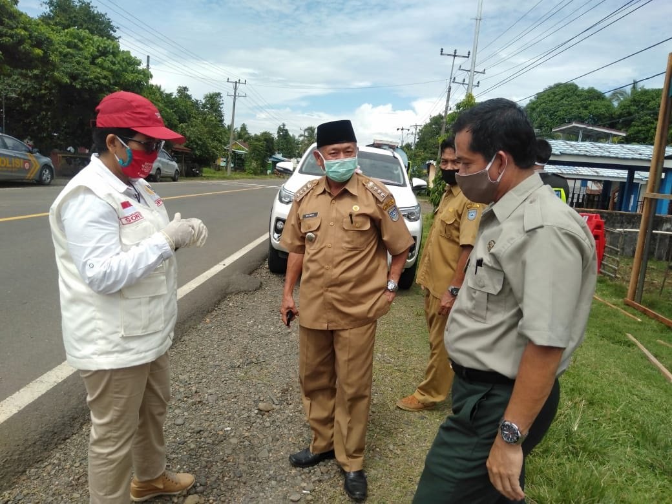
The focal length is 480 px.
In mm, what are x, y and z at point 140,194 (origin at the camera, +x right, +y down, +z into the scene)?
(-853, -253, 2113)

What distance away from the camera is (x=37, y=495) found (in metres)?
2.25

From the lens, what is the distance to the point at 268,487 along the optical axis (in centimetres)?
244

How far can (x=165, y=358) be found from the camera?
230 centimetres

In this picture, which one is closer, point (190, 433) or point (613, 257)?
point (190, 433)

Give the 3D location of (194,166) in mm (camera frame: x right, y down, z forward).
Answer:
(-10128, -6141, 34719)

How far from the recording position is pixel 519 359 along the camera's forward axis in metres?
1.50

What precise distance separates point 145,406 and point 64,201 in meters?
1.01

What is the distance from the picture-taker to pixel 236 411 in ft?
10.1

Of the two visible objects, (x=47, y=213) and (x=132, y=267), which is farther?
(x=47, y=213)

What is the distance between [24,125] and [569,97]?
4648cm

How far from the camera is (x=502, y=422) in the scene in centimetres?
146

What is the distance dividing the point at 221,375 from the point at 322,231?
61.7 inches

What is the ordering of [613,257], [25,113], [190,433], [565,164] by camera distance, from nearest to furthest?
[190,433]
[613,257]
[565,164]
[25,113]

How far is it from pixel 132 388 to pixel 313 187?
1.40 metres

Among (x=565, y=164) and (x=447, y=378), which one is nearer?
(x=447, y=378)

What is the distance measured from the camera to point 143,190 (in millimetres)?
2166

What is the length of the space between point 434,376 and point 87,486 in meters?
2.13

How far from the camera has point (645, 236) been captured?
6.64 metres

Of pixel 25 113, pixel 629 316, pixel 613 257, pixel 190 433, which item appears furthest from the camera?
pixel 25 113

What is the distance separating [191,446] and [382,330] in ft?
7.93

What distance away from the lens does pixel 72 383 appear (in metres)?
3.27

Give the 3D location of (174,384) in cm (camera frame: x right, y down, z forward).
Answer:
(-111, 91, 334)
